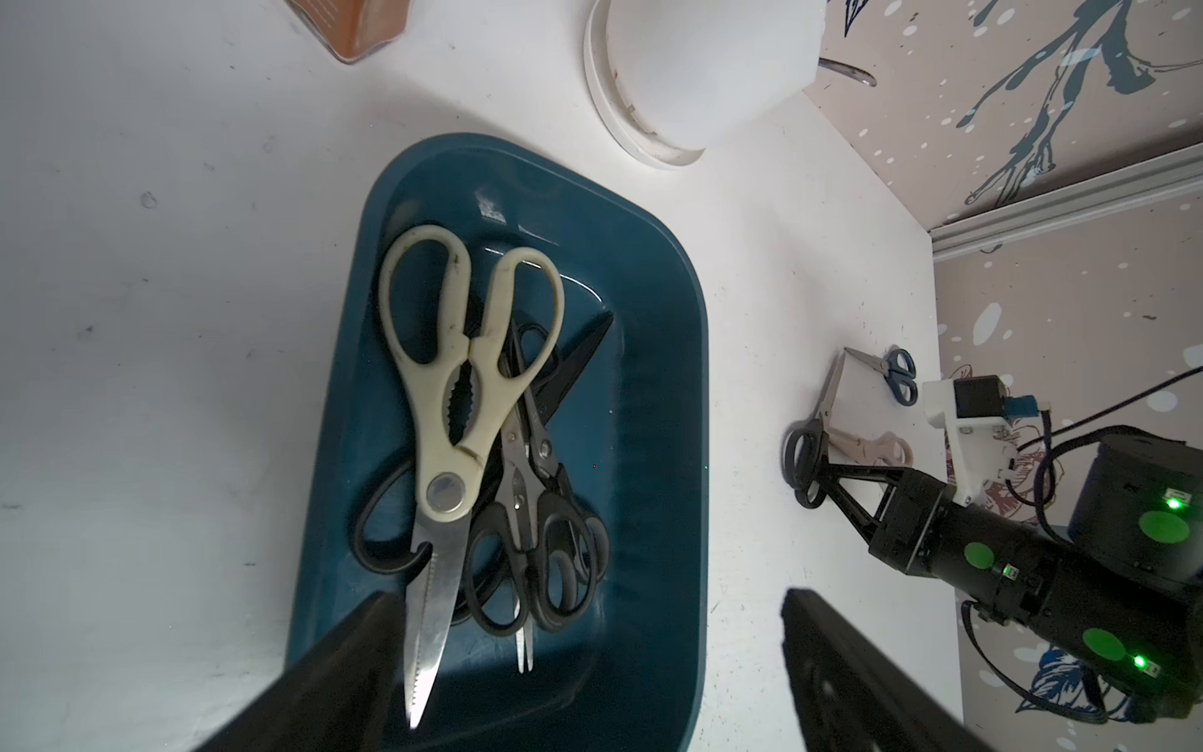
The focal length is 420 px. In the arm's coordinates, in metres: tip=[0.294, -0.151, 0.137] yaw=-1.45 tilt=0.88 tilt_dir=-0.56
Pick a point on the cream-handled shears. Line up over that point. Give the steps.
Cream-handled shears: pixel (450, 416)
Going straight down, the gripper lands at: (446, 533)
Error right in the picture ≈ 0.004 m
Error up in the picture ≈ 0.047 m
Picture right, in the arm's axes = (cos(yaw), sin(yaw)) = (cos(-1.45), sin(-1.45)) = (0.121, -0.993)
Picture up, in the arm's axes = (-sin(yaw), cos(yaw)) = (0.993, 0.121)
Move = error right × picture right + error up × picture up = 0.004 × (0.121, -0.993) + 0.047 × (0.993, 0.121) = (0.047, 0.002) m
Goal = tip + move = (0.294, -0.151) + (0.047, 0.002) = (0.341, -0.149) m
Length of the move = √(0.047² + 0.002²) = 0.047 m
Lined up to begin with (within 0.02 m)? 0.047 ≥ 0.02, so no
